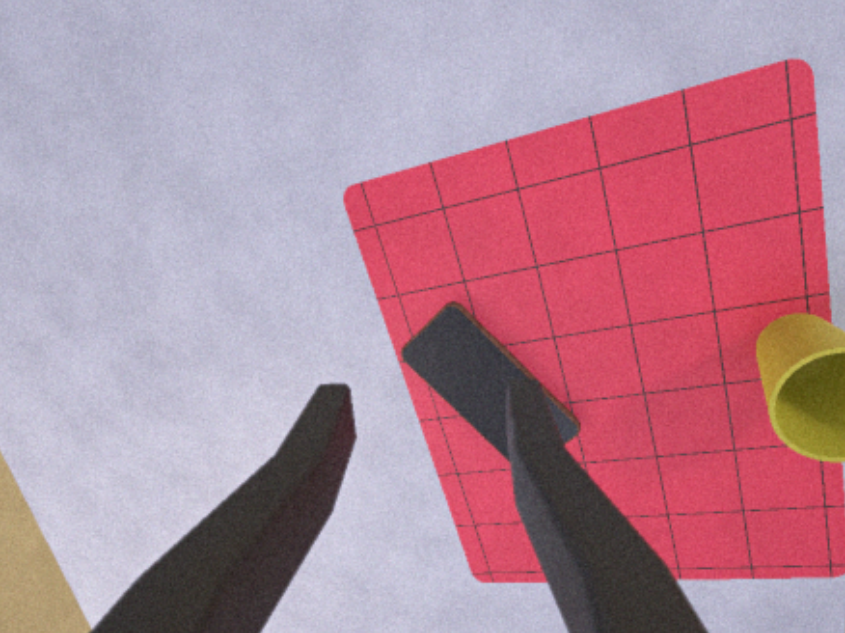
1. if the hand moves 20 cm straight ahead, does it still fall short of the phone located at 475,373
yep
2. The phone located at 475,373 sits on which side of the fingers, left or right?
I'd say right.
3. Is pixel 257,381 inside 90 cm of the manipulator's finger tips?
yep
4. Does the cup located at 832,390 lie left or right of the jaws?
Right!
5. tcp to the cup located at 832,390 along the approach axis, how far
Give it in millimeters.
188 mm.
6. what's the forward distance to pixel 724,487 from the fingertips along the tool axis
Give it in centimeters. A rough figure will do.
About 22 cm.
